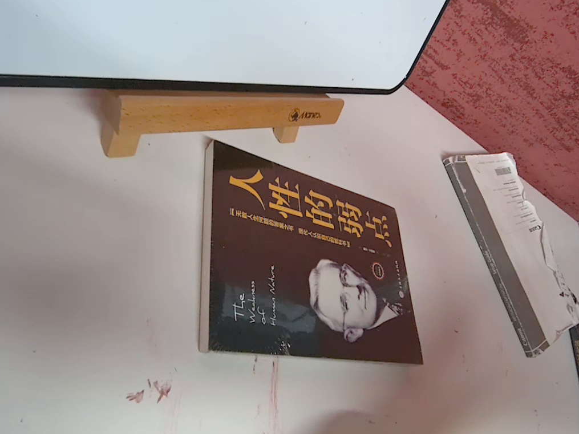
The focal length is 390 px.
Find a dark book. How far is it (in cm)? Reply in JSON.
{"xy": [304, 289], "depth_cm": 29.0}
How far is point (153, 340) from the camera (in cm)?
22.9
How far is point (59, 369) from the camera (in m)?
0.198
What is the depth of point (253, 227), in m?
0.283
